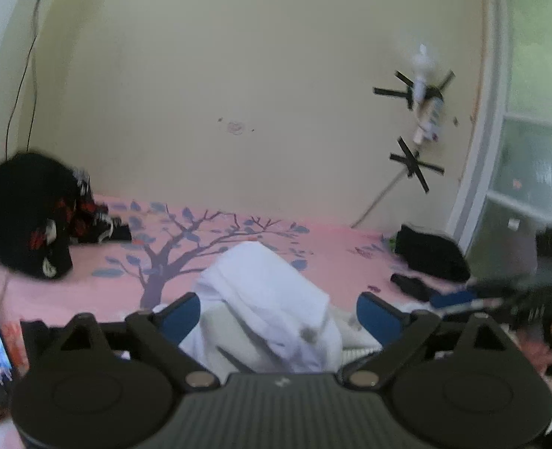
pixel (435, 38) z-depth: 623 mm.
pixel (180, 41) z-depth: 497 mm.
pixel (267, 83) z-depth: 582 mm.
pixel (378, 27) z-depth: 582 mm.
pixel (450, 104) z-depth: 712 mm.
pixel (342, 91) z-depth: 627 mm.
